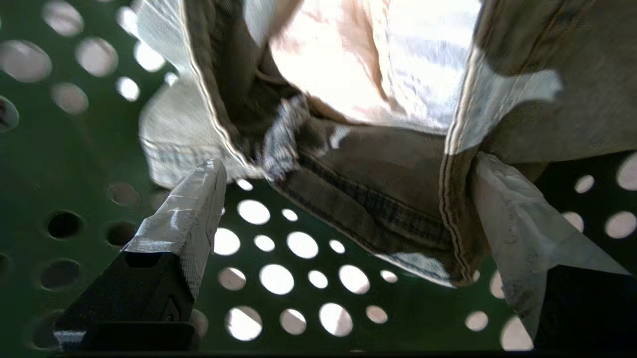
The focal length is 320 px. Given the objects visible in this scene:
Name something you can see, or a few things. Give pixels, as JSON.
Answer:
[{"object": "denim jeans", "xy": [378, 199]}]

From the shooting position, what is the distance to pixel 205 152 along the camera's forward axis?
0.487 feet
